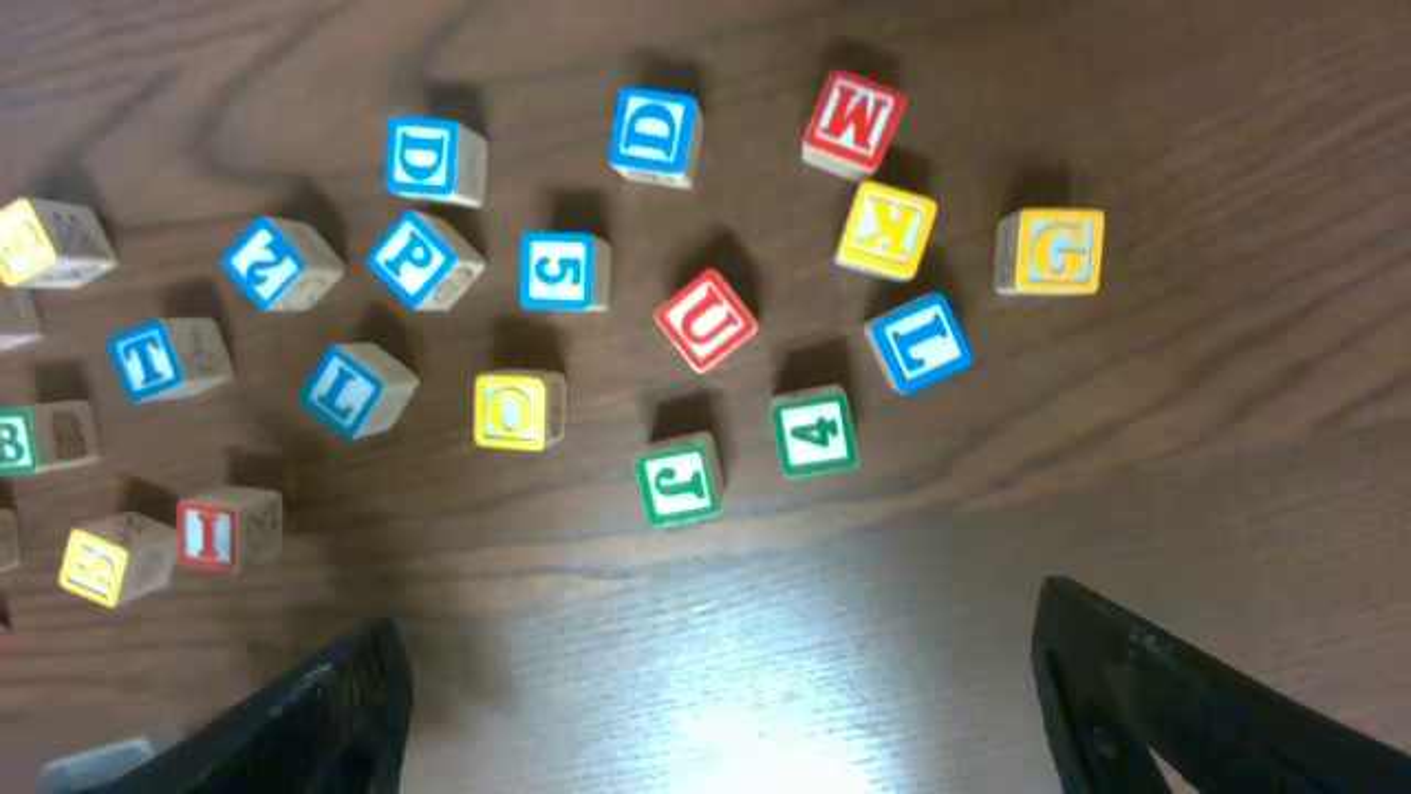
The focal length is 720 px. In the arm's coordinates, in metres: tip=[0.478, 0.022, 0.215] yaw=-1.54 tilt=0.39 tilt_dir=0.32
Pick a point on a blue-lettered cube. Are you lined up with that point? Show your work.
Blue-lettered cube: at (653, 155)
Spot straight below the gripper: (759, 446)
Offset right in the image ≈ -0.040 m
Offset up in the image ≈ 0.117 m
Image right, in the arm's axes = (cos(yaw), sin(yaw)) = (cos(-1.54), sin(-1.54)) = (0.031, -1.000)
Image up, in the arm's axes = (-sin(yaw), cos(yaw)) = (1.000, 0.031)
Move = offset right × image right + offset up × image up = -0.040 × (0.031, -1.000) + 0.117 × (1.000, 0.031) = (0.116, 0.044) m
Goal = tip + move = (0.478, 0.022) + (0.116, 0.044) = (0.594, 0.066) m
Distance to move = √(0.116² + 0.044²) = 0.124 m
Lined up (within 0.02 m)? 0.124 ≥ 0.02, so no
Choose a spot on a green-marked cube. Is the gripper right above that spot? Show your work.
Green-marked cube: at (816, 437)
Spot straight below the gripper: (759, 446)
Offset right in the image ≈ 0.024 m
Offset up in the image ≈ 0.008 m
Image right, in the arm's axes = (cos(yaw), sin(yaw)) = (cos(-1.54), sin(-1.54)) = (0.031, -1.000)
Image up, in the arm's axes = (-sin(yaw), cos(yaw)) = (1.000, 0.031)
Move = offset right × image right + offset up × image up = 0.024 × (0.031, -1.000) + 0.008 × (1.000, 0.031) = (0.009, -0.024) m
Goal = tip + move = (0.478, 0.022) + (0.009, -0.024) = (0.487, -0.002) m
Distance to move = √(0.009² + (-0.024)²) = 0.026 m
Lined up (within 0.02 m)? 0.026 ≥ 0.02, so no
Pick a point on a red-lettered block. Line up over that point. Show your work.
Red-lettered block: at (708, 323)
Spot straight below the gripper: (759, 446)
Offset right in the image ≈ -0.018 m
Offset up in the image ≈ 0.053 m
Image right, in the arm's axes = (cos(yaw), sin(yaw)) = (cos(-1.54), sin(-1.54)) = (0.031, -1.000)
Image up, in the arm's axes = (-sin(yaw), cos(yaw)) = (1.000, 0.031)
Move = offset right × image right + offset up × image up = -0.018 × (0.031, -1.000) + 0.053 × (1.000, 0.031) = (0.052, 0.020) m
Goal = tip + move = (0.478, 0.022) + (0.052, 0.020) = (0.530, 0.042) m
Distance to move = √(0.052² + 0.020²) = 0.056 m
Lined up before the move (within 0.02 m)? 0.056 ≥ 0.02, so no
